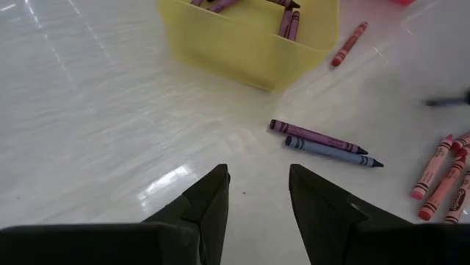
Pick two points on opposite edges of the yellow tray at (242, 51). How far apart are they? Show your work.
Physical size: about 12.7 cm
Opposite edges: (170, 45), (334, 45)
Size in the image = 334 - 170 = 164 px
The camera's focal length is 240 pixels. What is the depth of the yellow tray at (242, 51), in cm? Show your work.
Distance from the camera = focal length * physical size / size in the image = 240 * 12.7 / 164 = 18.6 cm
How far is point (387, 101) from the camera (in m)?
0.25
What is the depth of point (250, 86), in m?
0.21
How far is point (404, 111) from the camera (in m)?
0.25
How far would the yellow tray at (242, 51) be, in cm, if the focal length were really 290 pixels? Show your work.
Distance from the camera = focal length * physical size / size in the image = 290 * 12.7 / 164 = 22.5 cm
